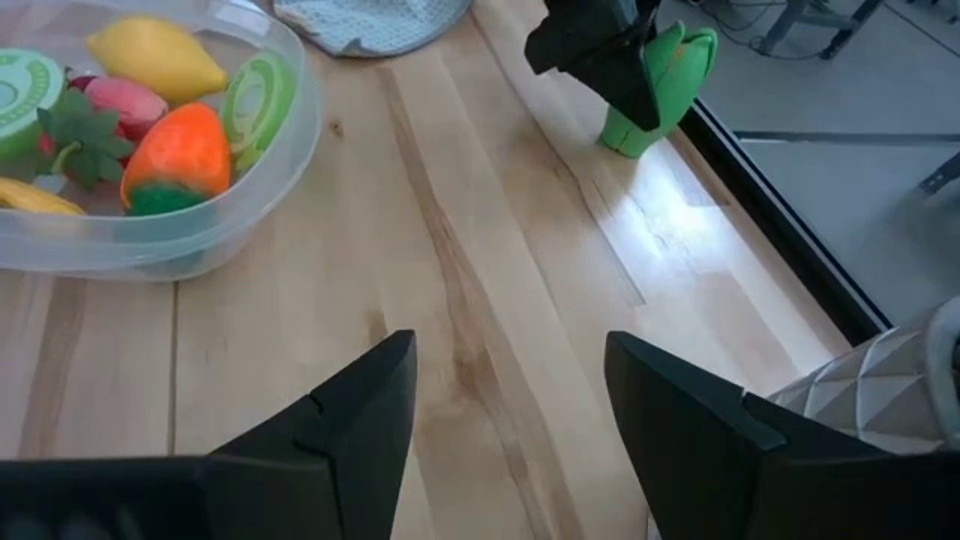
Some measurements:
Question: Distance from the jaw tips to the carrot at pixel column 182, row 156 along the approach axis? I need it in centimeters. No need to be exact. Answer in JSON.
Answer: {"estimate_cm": 11}

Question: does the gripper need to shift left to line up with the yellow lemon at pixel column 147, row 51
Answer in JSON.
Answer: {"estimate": true}

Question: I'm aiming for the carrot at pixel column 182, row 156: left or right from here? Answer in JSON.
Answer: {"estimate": "left"}

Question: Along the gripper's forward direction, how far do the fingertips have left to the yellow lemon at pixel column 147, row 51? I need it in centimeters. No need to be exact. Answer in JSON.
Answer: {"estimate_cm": 17}

